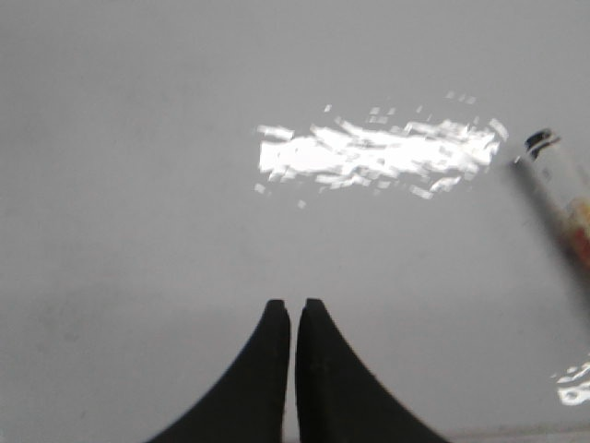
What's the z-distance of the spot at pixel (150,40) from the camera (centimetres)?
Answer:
25.8 cm.
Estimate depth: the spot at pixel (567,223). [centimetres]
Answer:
23.2 cm.
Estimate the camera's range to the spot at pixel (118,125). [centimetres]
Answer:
23.7 cm.
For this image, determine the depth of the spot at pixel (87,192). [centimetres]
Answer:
22.4 cm.
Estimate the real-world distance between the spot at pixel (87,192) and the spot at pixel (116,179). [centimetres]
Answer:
1.5 cm.
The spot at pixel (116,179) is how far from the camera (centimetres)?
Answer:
22.8 cm.
